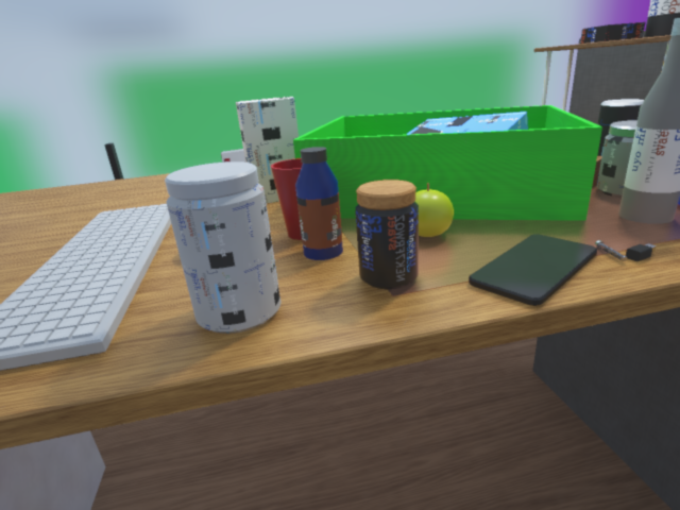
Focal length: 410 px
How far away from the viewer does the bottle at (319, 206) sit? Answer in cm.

47

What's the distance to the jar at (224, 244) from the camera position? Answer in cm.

33

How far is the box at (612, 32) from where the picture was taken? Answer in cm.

82

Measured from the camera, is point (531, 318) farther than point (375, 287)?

no

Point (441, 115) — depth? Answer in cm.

81

